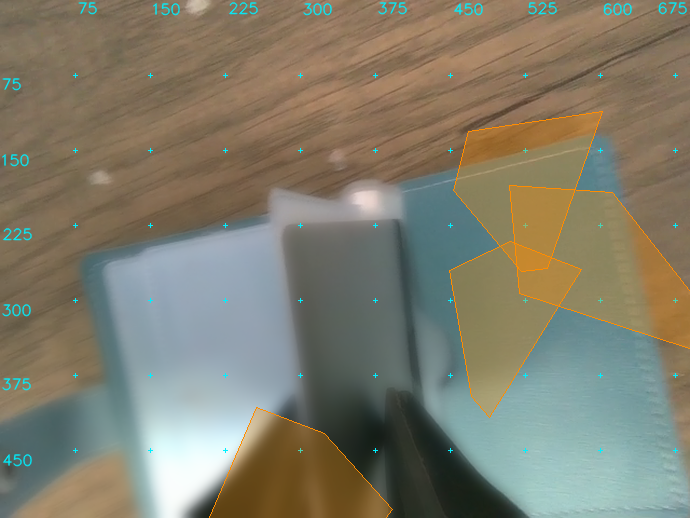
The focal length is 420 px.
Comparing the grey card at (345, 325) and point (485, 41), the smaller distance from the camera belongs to the grey card at (345, 325).
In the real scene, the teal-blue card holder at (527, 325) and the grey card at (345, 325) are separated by 7.2cm, point to point.
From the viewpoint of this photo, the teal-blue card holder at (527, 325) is 13.2cm away.
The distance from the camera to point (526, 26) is 13.0cm.
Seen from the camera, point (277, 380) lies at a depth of 13.0cm.
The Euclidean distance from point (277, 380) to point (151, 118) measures 9.1cm.
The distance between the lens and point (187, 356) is 13.3cm.
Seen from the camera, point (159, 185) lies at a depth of 13.3cm.
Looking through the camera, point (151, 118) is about 13.3cm away.
